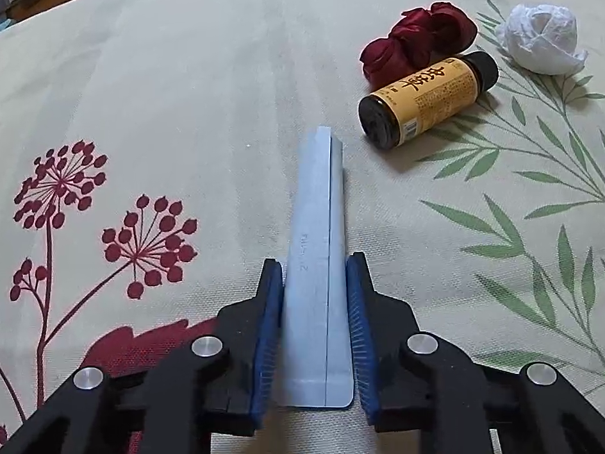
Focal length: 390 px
How wide does the hand have to open to take the pale blue packet? Answer in a sentence.

The pale blue packet is approximately 1.8 cm in width.

Please tell me whether the yellow bottle or the bench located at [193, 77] is farther from the camera. Answer in a sentence.

Checking the yellow bottle against the bench, the farther from the camera turns out to be the bench.

If I'm looking through this camera, how far away is the pale blue packet? Answer in a sentence.

The camera is separated from the pale blue packet by 12.1 cm.

